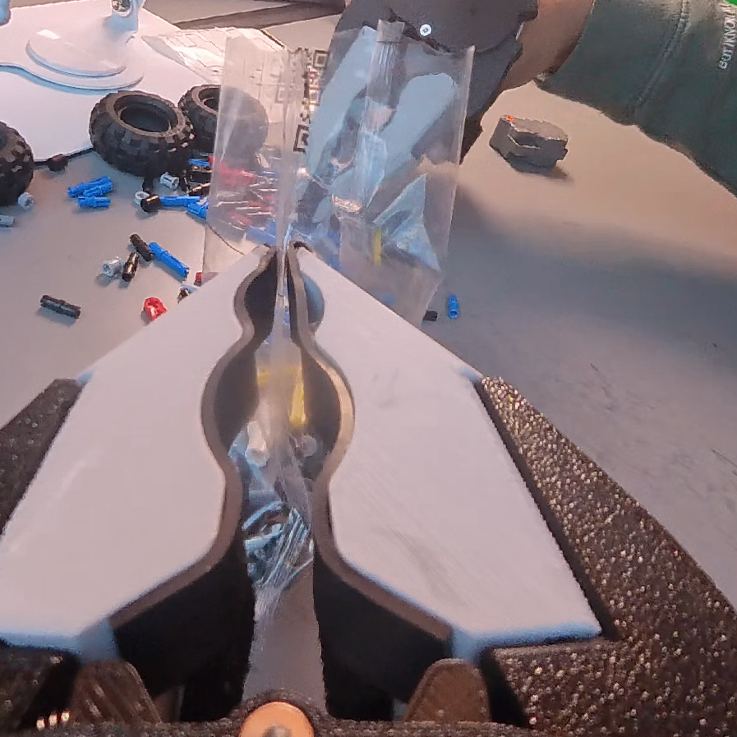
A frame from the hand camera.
The point at (175, 125) sits 34.9 centimeters from the camera.
The distance from the camera to the point at (89, 628) is 6.3 centimeters.
The range from the camera to the point at (575, 153) is 55.7 centimeters.
